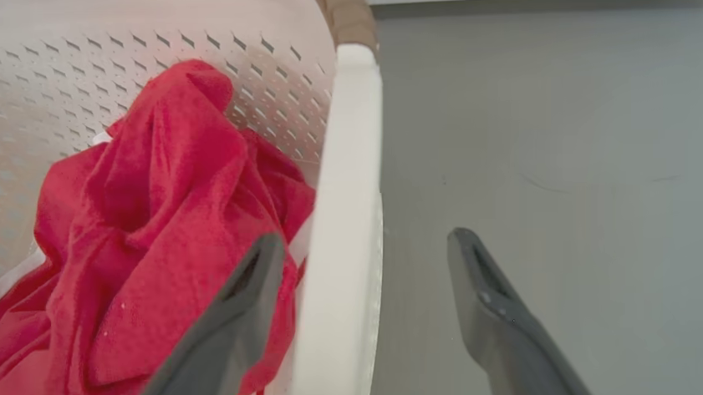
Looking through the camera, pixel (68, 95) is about 0.212 meters away.
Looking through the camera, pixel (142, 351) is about 0.134 meters away.
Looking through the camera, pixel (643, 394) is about 0.216 meters away.
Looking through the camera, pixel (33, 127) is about 0.228 meters away.
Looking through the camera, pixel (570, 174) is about 0.252 meters away.
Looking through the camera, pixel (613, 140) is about 0.247 meters away.
